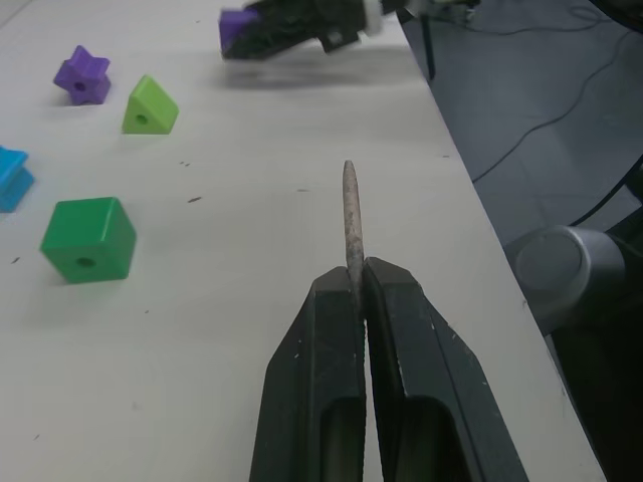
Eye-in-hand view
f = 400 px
### For my lab report, what is the width of the green block at pixel x=87, y=238?
About 4.3 cm across.

### For my lab report, what is the width of the lime block at pixel x=149, y=105?
About 3.5 cm across.

### Camera distance of the green block at pixel x=87, y=238?
17.4 cm from the camera.

### How far into the scene is the lime block at pixel x=149, y=105, counting from the camera?
I'd say 25.9 cm.

